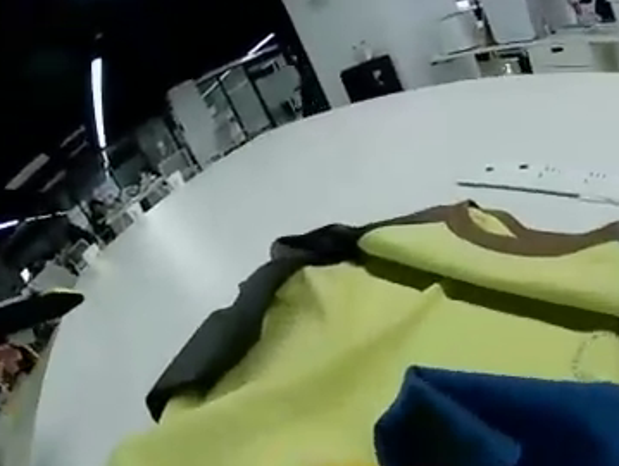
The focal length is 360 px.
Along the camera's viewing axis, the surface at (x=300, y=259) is 0.271 meters out.
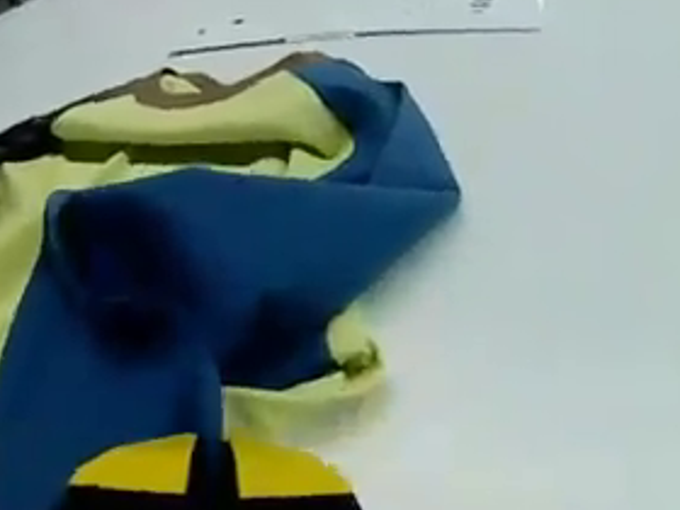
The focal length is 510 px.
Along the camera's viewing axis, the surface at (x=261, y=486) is 0.087 meters out.
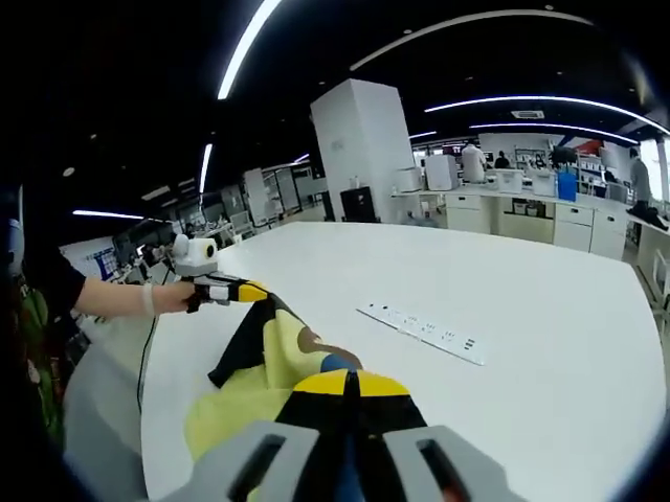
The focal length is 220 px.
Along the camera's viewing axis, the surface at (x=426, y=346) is 0.334 meters out.
